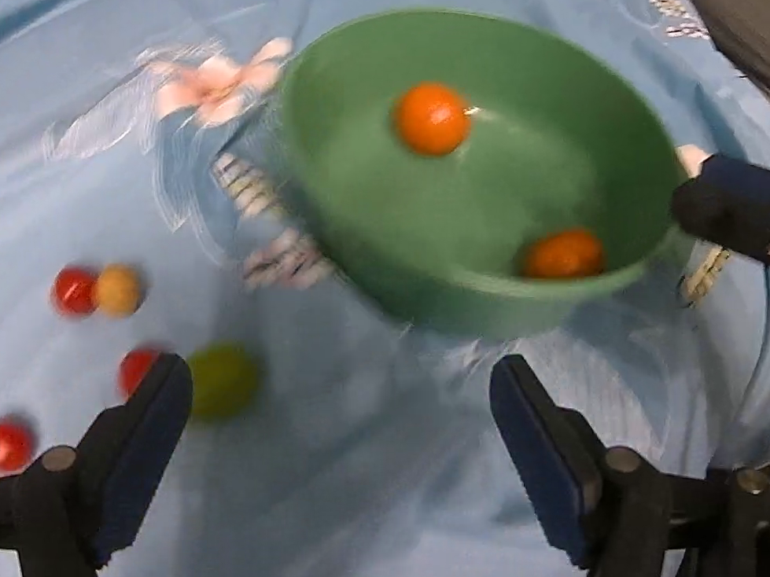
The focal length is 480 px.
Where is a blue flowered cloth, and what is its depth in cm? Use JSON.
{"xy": [343, 568], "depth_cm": 16.0}
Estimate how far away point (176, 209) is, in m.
0.269
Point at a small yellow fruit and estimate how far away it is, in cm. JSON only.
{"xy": [116, 295], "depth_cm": 21.6}
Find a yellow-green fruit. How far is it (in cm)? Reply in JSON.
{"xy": [225, 369], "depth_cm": 18.9}
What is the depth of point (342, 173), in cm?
27.9
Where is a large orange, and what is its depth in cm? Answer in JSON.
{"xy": [430, 118], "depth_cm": 27.7}
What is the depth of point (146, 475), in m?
0.071
